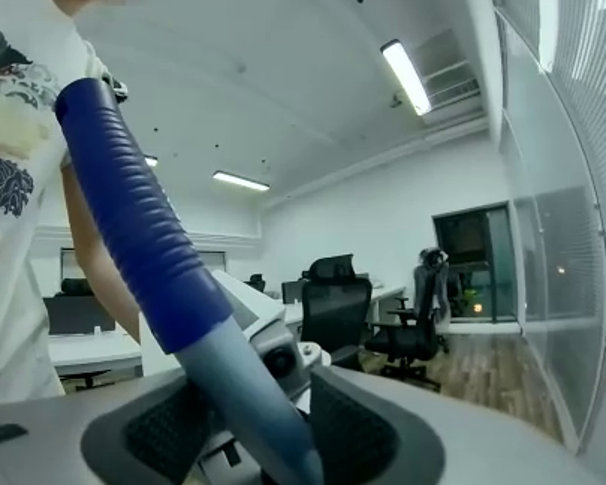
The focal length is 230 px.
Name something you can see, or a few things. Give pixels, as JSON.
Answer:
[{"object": "handle", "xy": [150, 247]}]

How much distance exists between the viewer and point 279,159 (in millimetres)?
4908

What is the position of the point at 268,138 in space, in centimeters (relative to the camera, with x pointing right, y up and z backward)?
(-61.4, 202.2, -416.0)

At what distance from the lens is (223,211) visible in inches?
217.06

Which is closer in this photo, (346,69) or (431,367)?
(431,367)

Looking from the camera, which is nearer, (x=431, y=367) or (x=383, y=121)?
(x=431, y=367)

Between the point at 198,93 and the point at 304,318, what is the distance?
3318 mm

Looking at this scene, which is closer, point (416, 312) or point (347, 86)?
point (416, 312)

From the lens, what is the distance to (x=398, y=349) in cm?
174.7

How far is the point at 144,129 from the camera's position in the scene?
307.7 cm

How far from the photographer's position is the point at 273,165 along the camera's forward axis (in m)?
5.139

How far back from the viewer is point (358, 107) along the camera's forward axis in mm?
3605

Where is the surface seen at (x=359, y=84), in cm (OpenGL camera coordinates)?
(93.1, 238.6, -312.3)

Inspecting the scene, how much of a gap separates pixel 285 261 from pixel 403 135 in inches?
153.25

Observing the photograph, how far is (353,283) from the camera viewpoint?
4.594 feet

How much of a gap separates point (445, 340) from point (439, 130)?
3.260 meters

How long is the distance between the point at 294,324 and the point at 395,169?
12.133 feet

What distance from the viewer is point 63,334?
0.900 meters
